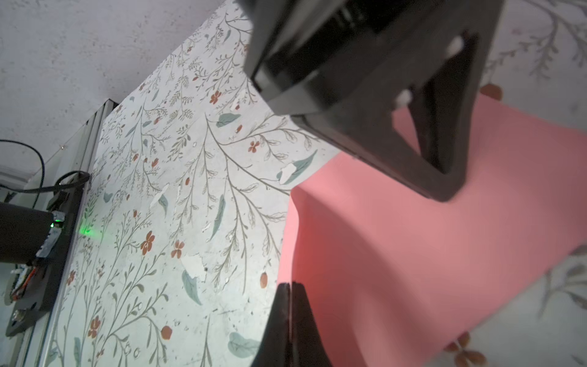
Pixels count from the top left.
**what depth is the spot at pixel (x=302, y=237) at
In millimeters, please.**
The spot at pixel (x=302, y=237) sits about 126 millimeters away.

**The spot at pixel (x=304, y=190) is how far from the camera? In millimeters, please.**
Depth: 139 millimeters.

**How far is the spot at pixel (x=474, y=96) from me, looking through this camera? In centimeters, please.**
About 7.6 centimeters.

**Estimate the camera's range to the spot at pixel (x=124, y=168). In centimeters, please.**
Around 28.1 centimeters.

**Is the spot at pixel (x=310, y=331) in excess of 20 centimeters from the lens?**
No

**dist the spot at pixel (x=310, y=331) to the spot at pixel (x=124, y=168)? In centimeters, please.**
Close to 32.5 centimeters.

